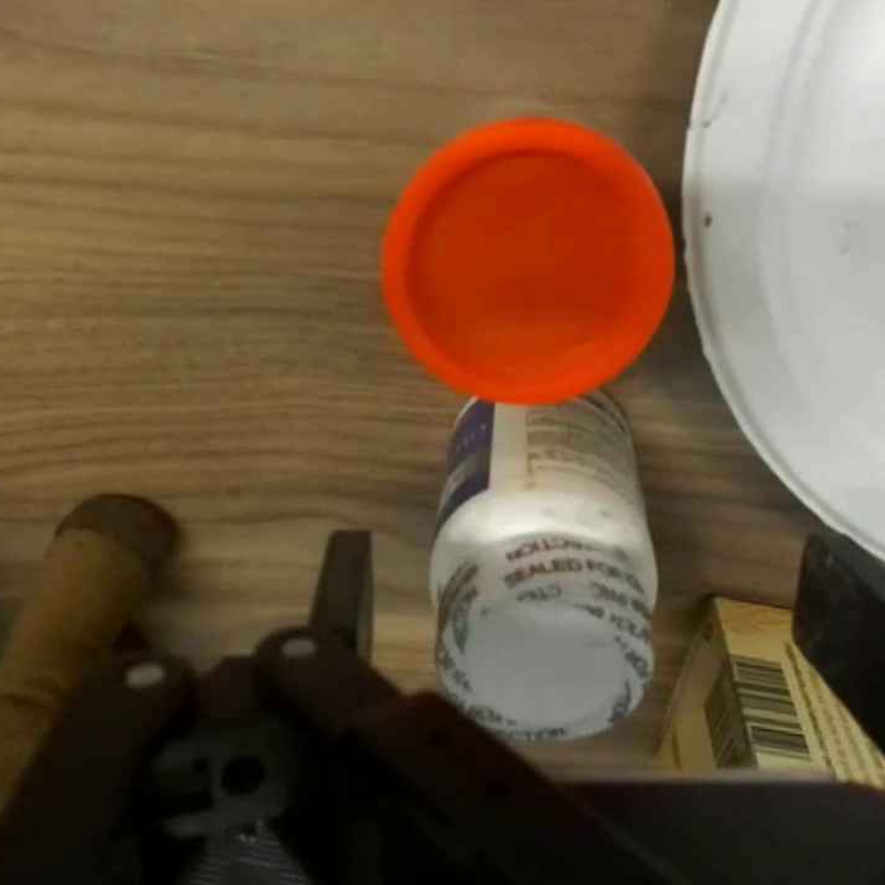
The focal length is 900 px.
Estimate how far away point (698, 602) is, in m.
0.254
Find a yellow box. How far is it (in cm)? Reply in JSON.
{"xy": [757, 717], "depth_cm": 21.1}
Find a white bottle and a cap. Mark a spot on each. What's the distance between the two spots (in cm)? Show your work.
White bottle: at (545, 563), depth ≈ 15.5 cm
Cap: at (529, 237), depth ≈ 15.6 cm
Offset in the image plane ≈ 5.6 cm
Depth offset = 15.6 - 15.5 = 0.1 cm
Total distance = √(offset in the image plane² + depth offset²) = √(5.6² + 0.1²) = 5.6 cm
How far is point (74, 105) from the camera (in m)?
0.206
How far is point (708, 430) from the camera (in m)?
0.228
